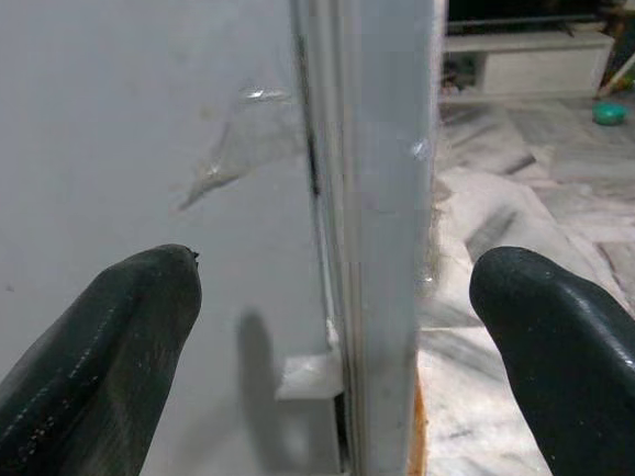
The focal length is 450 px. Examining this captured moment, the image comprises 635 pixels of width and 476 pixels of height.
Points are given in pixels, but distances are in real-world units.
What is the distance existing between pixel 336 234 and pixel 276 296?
0.042m

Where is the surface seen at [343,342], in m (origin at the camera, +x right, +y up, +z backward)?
(0.011, -0.046, -0.195)

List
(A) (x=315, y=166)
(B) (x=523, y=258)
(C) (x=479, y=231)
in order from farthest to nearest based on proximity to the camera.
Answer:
1. (C) (x=479, y=231)
2. (A) (x=315, y=166)
3. (B) (x=523, y=258)

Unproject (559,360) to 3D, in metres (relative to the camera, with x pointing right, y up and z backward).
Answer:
(0.040, -0.020, -0.073)

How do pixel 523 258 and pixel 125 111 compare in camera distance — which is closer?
pixel 523 258

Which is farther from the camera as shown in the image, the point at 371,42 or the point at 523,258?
the point at 371,42

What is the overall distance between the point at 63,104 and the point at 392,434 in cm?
21.3

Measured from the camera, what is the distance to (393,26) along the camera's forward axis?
0.113 m

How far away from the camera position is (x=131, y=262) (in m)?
0.080

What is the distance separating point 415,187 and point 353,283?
48 millimetres

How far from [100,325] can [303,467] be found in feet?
0.780

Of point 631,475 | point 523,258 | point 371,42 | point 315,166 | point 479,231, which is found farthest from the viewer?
point 479,231

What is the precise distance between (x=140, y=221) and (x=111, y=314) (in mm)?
98

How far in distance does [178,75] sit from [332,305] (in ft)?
0.349

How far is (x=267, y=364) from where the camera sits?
0.207m

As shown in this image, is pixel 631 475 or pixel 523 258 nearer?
pixel 631 475

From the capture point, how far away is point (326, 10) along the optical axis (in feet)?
0.377

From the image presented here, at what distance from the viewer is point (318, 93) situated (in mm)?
129

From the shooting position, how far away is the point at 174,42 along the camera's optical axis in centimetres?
12.3

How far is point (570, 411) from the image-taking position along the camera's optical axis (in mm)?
71

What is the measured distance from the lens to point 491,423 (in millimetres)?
861

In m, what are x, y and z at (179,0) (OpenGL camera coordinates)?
(-0.036, 0.063, -0.118)

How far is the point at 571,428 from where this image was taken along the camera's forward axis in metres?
0.071
